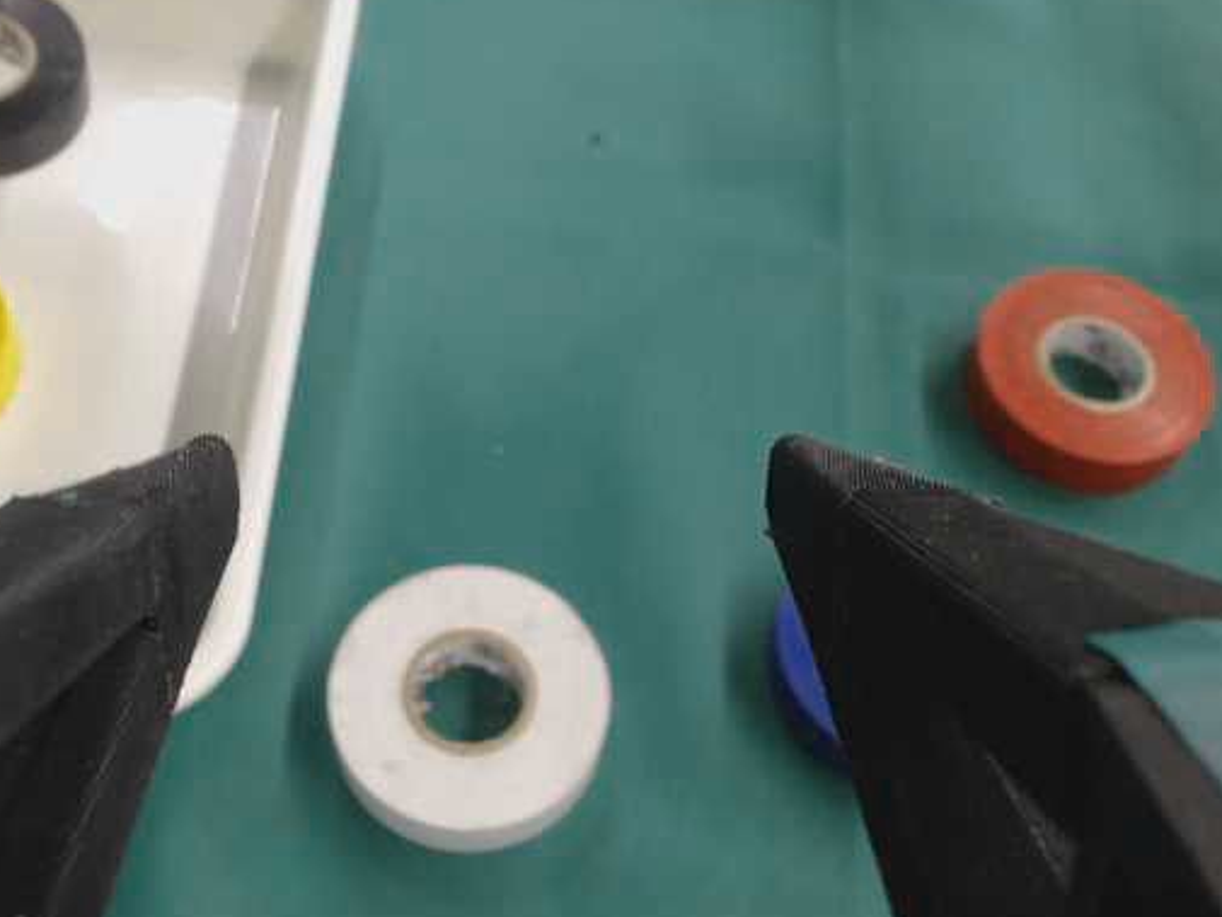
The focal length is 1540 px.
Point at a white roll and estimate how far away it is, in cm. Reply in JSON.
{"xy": [451, 794], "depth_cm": 40.0}
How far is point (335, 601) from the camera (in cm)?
44.6
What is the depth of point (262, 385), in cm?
43.6
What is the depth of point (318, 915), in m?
0.399
